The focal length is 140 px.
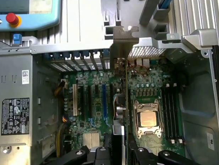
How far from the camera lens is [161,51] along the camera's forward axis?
33.8cm

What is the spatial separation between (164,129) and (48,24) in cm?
44.3

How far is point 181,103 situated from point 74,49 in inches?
12.29

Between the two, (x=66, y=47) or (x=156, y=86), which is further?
(x=156, y=86)

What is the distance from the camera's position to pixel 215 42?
9.94 inches

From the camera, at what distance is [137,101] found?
0.389 meters

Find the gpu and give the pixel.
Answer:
[126,90]

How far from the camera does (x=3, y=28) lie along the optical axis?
404mm

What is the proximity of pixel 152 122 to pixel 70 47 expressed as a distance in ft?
0.916

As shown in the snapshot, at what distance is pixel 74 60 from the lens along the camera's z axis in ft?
0.994

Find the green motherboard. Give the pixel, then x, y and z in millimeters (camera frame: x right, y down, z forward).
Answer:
(97,105), at (-33, 65, 391)

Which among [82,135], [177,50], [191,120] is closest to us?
[177,50]

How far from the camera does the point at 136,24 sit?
436 millimetres

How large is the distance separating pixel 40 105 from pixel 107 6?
35.5cm

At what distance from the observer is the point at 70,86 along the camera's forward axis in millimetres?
398

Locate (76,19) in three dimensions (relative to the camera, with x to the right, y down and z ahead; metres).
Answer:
(-0.104, -0.201, 0.446)

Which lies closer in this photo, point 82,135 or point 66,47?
point 66,47

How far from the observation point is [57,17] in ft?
1.351

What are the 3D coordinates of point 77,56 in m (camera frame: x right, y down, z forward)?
(-0.067, -0.053, 0.289)

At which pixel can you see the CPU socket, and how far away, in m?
[147, 120], 0.376 m
